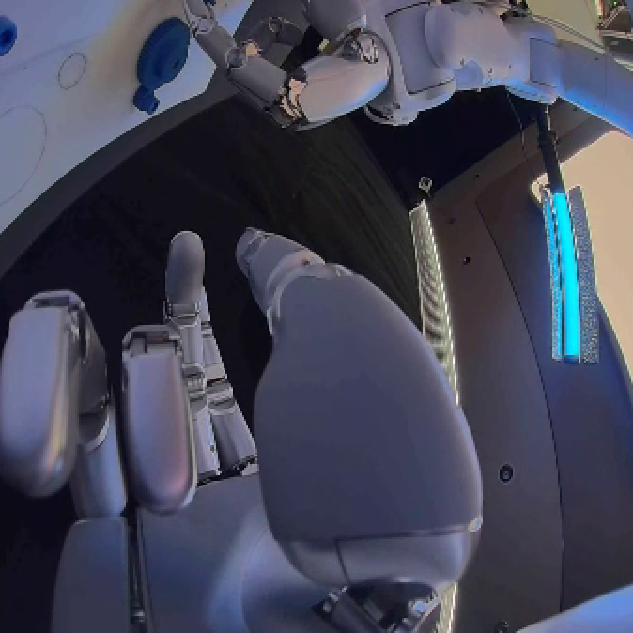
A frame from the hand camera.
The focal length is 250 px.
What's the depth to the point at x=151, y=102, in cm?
From where the picture was taken, the point at x=151, y=102 is about 17.8 centimeters away.
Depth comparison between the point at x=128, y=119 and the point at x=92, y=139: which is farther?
Between the point at x=128, y=119 and the point at x=92, y=139, the one lying at greater depth is the point at x=128, y=119.
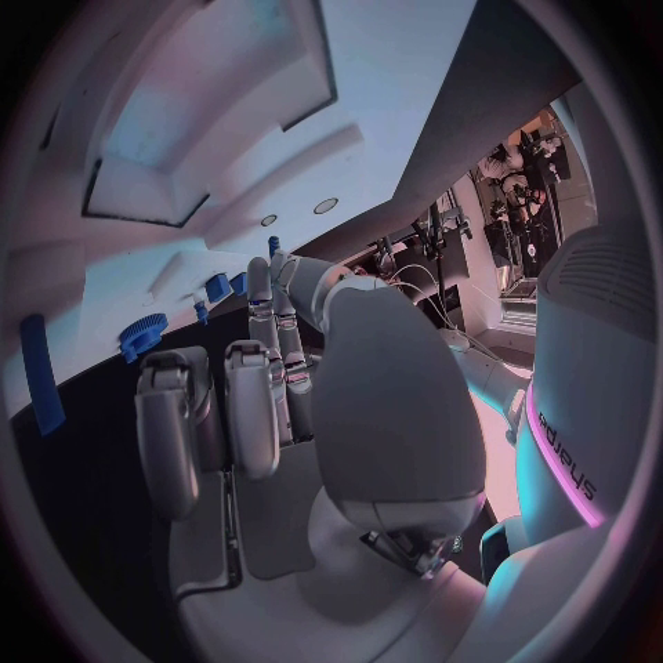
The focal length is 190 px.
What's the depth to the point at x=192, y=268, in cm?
From where the picture was taken, the point at x=192, y=268 is about 12.1 centimeters away.
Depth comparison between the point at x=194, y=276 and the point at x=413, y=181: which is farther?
Between the point at x=194, y=276 and the point at x=413, y=181, the one lying at greater depth is the point at x=413, y=181.
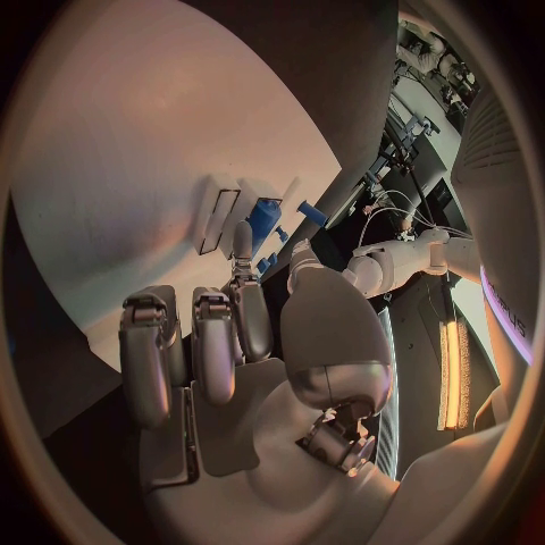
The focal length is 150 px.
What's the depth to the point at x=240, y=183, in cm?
From where the picture was taken, the point at x=240, y=183 is about 11.3 centimeters away.
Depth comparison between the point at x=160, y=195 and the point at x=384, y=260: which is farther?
Between the point at x=160, y=195 and the point at x=384, y=260, the one lying at greater depth is the point at x=384, y=260.
